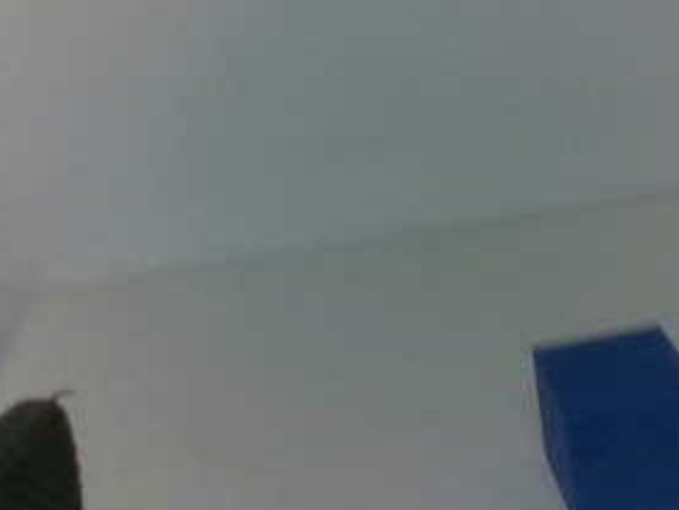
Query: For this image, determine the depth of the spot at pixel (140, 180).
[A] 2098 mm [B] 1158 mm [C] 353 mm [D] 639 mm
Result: D
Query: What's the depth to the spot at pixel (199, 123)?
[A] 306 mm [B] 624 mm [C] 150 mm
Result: B
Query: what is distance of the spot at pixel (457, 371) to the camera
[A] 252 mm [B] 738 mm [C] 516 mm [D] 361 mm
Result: C
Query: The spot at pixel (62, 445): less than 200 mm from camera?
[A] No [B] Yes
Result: B
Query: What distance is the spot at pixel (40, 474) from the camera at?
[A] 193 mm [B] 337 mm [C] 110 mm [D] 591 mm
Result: C
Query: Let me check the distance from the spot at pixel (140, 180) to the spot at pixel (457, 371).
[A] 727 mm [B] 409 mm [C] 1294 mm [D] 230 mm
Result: D
